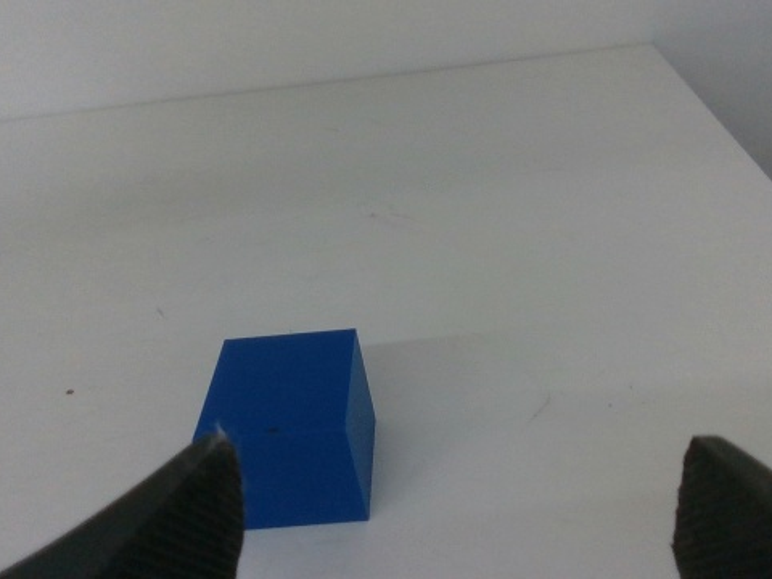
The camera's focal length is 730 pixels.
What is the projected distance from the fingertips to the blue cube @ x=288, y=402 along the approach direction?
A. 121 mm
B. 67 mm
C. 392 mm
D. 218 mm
A. 121 mm
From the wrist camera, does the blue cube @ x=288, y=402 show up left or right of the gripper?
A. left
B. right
A. left
